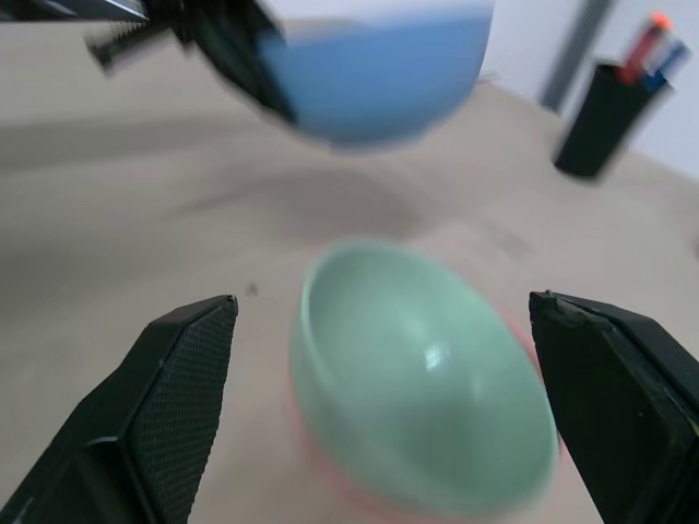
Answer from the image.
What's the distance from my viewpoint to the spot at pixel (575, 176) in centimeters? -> 50.3
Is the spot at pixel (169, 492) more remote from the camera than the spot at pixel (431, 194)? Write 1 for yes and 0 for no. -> 0
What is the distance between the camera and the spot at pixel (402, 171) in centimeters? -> 43.2
